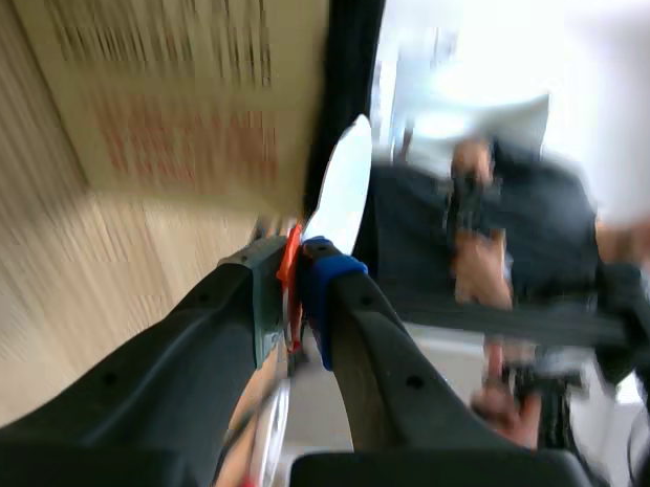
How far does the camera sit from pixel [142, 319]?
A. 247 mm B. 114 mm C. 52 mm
A. 247 mm
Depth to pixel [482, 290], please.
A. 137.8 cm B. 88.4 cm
B. 88.4 cm
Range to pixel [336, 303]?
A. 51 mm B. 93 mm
B. 93 mm
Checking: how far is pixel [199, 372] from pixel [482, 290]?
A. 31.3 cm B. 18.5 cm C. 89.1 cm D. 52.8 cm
C. 89.1 cm
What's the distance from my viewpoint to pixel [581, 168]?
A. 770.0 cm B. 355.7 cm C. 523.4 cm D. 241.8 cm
D. 241.8 cm
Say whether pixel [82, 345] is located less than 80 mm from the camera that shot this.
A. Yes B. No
B. No
